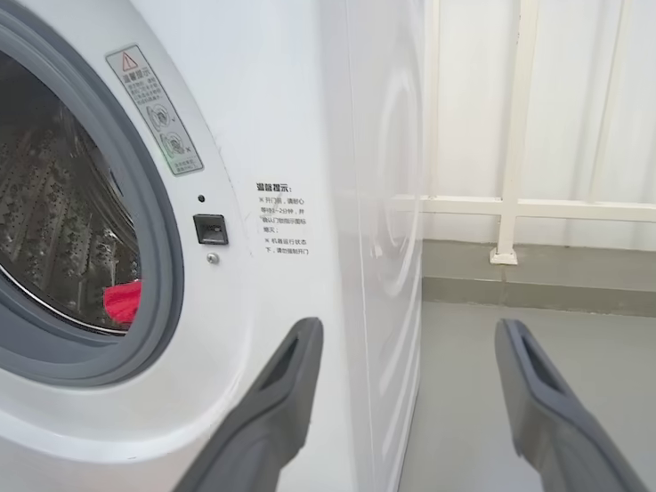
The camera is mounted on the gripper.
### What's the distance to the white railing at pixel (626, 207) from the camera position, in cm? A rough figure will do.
The depth is 91 centimeters.

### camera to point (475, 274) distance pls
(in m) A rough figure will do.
Maybe 1.00 meters.

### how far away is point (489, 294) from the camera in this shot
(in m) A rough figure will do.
About 0.99 meters from the camera.

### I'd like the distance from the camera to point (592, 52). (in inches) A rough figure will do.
The depth is 35 inches.

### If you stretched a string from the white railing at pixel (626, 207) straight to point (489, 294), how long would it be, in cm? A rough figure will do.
~37 centimeters

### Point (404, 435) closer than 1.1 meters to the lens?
yep

